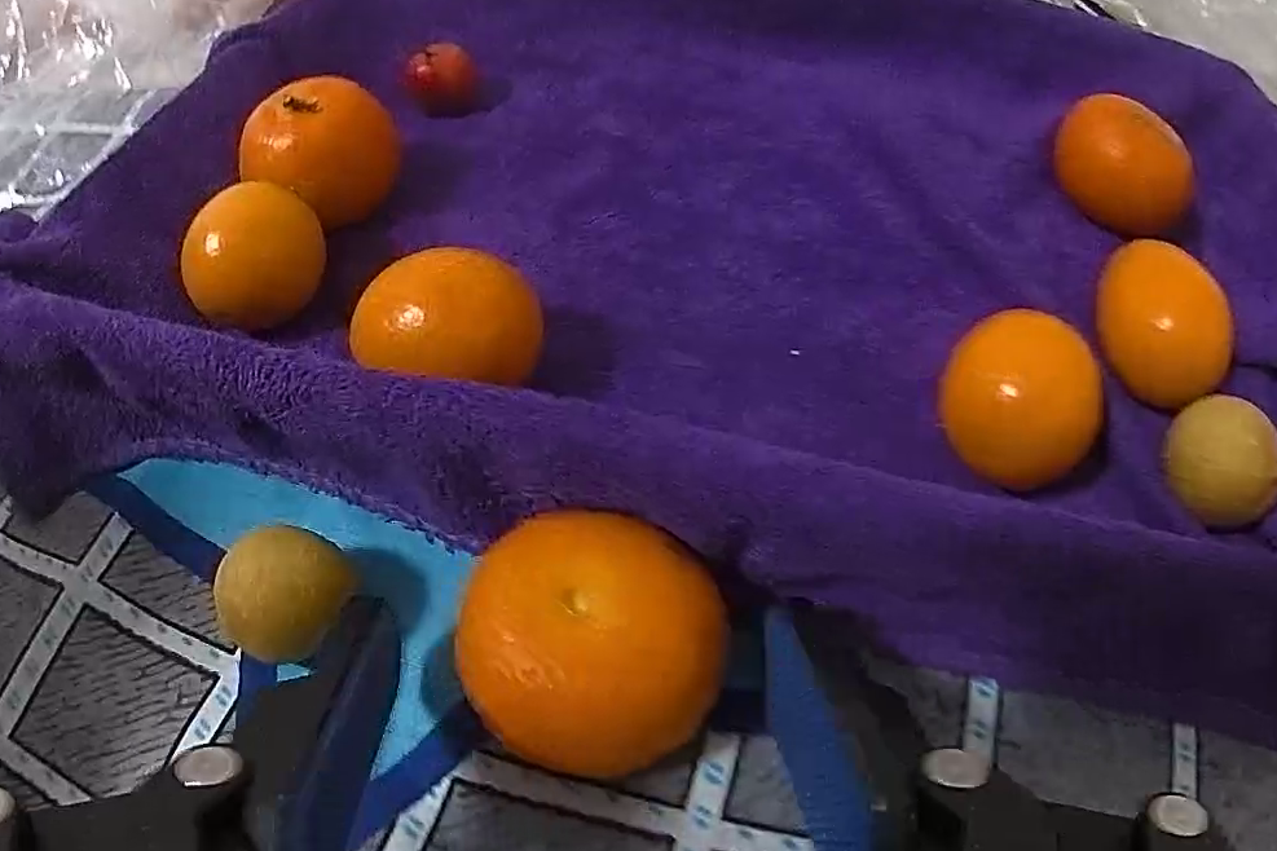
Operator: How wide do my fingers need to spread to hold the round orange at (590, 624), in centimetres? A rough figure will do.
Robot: around 4 cm
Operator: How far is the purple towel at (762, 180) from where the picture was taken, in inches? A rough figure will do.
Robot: around 8 in
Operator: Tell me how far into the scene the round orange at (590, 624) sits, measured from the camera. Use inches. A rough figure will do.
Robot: around 4 in
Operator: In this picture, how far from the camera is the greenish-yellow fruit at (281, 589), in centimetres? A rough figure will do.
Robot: around 12 cm
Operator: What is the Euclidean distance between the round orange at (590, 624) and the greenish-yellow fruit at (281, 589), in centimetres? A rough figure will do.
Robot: around 5 cm
